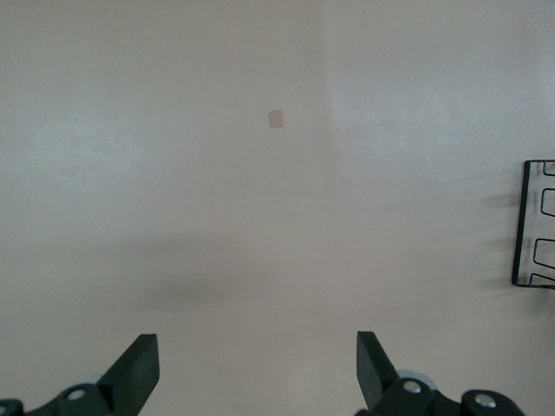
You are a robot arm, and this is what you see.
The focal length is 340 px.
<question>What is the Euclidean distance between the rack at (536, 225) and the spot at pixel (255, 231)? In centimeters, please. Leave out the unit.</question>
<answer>50.0</answer>
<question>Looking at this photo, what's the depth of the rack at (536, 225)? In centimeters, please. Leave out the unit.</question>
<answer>59.2</answer>
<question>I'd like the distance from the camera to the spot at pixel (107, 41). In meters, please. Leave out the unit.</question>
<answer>0.578</answer>
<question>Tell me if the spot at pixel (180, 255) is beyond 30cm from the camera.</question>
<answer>yes</answer>
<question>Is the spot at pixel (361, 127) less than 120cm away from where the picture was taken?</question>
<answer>yes</answer>
